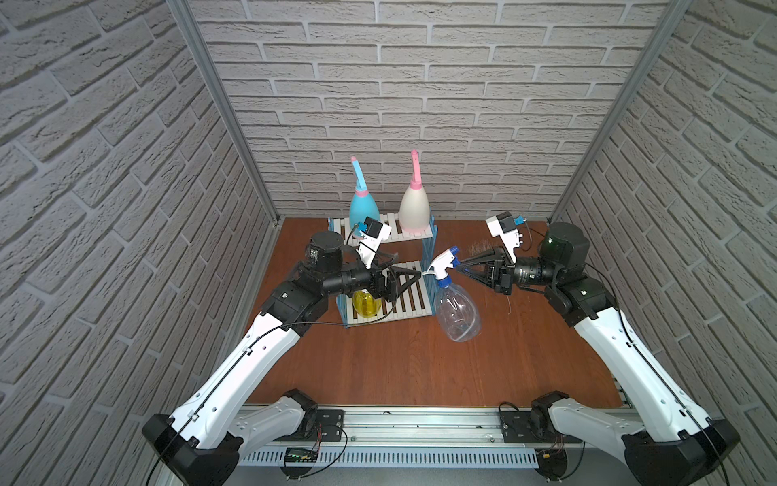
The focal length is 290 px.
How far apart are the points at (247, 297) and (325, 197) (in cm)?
47.7
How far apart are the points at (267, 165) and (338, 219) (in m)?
0.448
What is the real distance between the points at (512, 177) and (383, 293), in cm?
80.1
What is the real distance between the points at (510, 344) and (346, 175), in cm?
81.3
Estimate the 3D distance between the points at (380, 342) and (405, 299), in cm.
15.8
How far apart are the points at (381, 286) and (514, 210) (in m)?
0.893
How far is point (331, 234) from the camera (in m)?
0.511
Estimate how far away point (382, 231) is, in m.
0.557
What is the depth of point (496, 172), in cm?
109.9
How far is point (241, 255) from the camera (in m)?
1.027
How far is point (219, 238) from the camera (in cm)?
89.3
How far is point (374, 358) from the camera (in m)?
0.876
